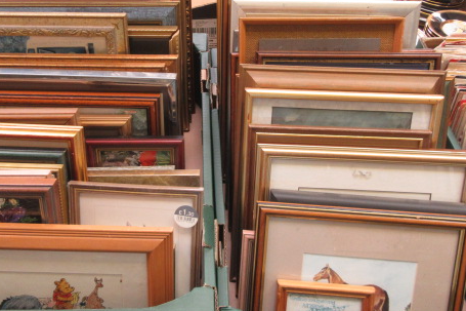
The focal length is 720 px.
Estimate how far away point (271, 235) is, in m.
0.888
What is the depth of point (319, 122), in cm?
92.6
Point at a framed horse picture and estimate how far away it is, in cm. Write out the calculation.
Pixel: (369, 260)
Edge pixels: (256, 245), (465, 276)
Size in the image = sqrt((465 - 256)^2 + (276 - 245)^2) = 211 px
True size ≈ 26.0 cm
Depth = focal length * true size / size in the image = 720 * 26.0 / 211 = 88.7 cm
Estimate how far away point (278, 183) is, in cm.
91.0
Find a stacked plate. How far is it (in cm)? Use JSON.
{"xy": [455, 24], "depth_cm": 142.0}
